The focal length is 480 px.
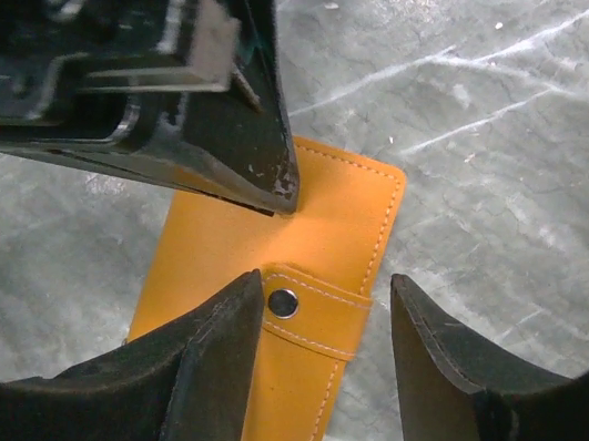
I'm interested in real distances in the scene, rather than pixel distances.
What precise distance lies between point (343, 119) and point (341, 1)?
0.045 metres

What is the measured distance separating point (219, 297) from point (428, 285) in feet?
0.276

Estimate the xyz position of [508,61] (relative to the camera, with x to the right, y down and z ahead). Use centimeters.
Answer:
(7.8, -5.8, 16.9)

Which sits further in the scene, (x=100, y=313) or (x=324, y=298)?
(x=100, y=313)

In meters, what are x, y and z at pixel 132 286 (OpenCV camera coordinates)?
(-0.062, 0.025, 0.191)

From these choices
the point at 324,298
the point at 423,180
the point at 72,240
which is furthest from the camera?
the point at 72,240

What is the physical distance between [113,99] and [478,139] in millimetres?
137

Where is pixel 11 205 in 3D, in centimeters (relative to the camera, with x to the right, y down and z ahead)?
(-11.1, -0.6, 20.0)

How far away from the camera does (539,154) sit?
0.166 meters

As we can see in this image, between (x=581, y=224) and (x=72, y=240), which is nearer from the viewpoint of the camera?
(x=581, y=224)

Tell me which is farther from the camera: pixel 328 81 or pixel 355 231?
pixel 328 81

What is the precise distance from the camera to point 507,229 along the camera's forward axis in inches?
6.60

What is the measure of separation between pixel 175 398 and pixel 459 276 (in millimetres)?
123

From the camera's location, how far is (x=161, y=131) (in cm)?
7.4

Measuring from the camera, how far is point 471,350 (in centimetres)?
8.3

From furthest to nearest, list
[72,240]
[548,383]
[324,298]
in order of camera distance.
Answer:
1. [72,240]
2. [324,298]
3. [548,383]

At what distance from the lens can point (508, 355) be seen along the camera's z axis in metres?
0.081

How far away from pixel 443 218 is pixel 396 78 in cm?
5.5

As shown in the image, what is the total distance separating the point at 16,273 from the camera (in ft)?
0.654

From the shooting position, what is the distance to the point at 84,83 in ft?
0.209

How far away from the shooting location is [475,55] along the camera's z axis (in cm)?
17.1

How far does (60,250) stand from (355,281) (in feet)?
0.390

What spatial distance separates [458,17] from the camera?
173 mm
